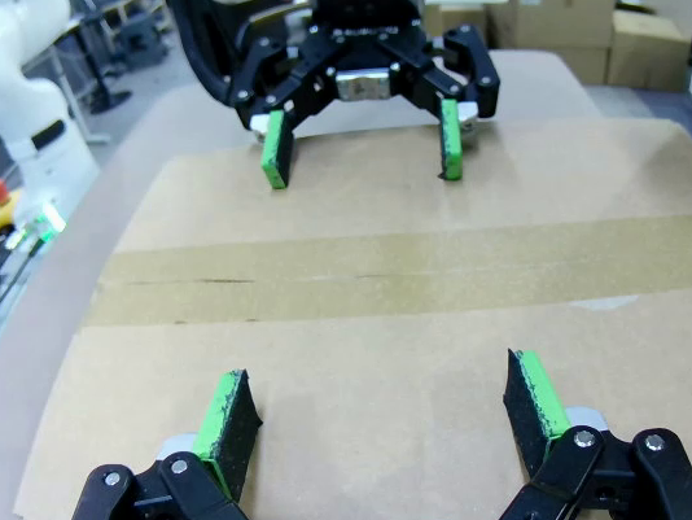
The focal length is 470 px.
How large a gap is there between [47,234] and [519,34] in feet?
7.626

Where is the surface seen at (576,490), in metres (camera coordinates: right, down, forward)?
(0.046, 0.046, 0.079)

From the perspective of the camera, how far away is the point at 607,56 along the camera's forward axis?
2.185m

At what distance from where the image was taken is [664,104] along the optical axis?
2153mm

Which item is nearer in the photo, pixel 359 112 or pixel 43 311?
pixel 43 311

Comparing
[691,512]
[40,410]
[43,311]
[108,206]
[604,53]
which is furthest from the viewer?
[604,53]

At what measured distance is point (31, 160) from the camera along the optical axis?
0.549 meters

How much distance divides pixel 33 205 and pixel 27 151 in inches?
4.01

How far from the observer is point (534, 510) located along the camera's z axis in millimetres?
77

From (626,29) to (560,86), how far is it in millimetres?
2283

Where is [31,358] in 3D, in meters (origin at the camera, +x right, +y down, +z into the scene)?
(-0.266, 0.082, 0.333)

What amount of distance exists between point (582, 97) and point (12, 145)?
29.39 inches

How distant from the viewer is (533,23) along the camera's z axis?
82.63 inches

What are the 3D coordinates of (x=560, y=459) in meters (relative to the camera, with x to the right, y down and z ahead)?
(0.046, 0.043, 0.089)

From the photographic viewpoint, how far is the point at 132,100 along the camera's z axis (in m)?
3.035

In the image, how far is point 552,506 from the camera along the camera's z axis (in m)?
0.077

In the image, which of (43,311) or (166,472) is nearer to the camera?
(166,472)

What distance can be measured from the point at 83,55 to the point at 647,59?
3.693 m

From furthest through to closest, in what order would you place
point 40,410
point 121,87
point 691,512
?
point 121,87, point 40,410, point 691,512

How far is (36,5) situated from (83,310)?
0.483m

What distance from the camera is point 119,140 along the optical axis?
2576 millimetres

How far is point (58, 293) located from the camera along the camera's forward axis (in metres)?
0.384

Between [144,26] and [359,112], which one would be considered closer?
[359,112]
